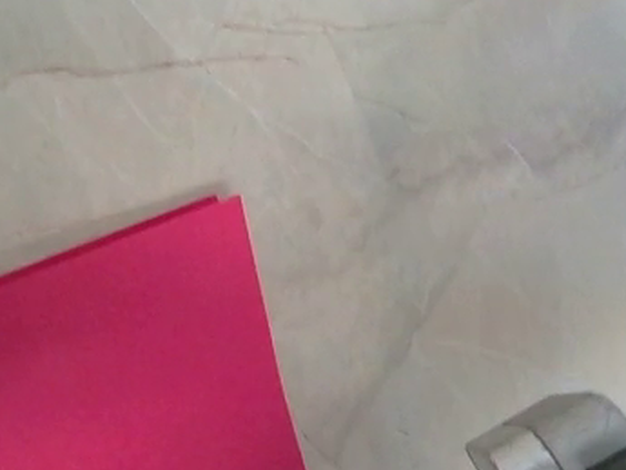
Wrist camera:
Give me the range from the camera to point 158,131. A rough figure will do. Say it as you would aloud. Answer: one hundred forty millimetres
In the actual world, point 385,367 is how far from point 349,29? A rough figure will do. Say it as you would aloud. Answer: eighty-three millimetres
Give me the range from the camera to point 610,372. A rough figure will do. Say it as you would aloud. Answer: two hundred sixty-six millimetres
